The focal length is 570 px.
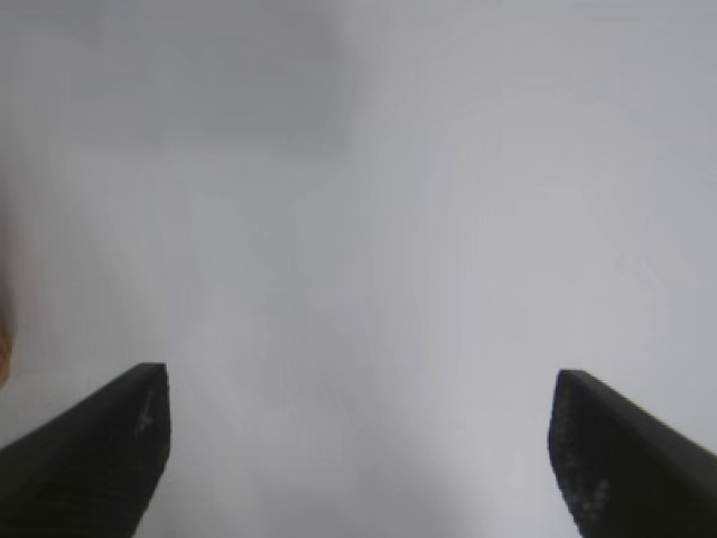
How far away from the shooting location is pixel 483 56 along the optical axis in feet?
0.793

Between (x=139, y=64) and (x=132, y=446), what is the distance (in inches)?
7.28

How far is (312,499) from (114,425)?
241 millimetres

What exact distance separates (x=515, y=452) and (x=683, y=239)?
0.134 meters

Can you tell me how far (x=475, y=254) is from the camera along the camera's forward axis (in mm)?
270

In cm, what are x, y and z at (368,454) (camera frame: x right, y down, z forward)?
(-0.5, 10.0, 30.4)

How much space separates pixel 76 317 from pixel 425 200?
7.11 inches

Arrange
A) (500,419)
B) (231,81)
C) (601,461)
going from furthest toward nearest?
(500,419) > (231,81) > (601,461)

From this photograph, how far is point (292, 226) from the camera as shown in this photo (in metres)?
0.265

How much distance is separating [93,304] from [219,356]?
66mm

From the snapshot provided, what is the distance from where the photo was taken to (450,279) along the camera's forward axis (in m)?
0.273

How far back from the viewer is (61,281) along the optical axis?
27.6cm

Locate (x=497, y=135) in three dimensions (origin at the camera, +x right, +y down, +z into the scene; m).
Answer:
(0.053, -0.057, 0.253)

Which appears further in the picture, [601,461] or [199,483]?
[199,483]

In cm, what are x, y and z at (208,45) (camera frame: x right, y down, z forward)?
(-6.9, -8.9, 23.3)

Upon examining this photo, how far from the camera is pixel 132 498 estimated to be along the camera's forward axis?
0.103 m

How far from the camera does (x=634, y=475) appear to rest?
0.301 feet

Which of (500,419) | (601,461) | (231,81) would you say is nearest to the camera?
(601,461)

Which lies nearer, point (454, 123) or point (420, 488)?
point (454, 123)

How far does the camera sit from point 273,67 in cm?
23.5

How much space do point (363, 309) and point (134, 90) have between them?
14.0cm

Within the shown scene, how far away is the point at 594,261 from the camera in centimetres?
27.2
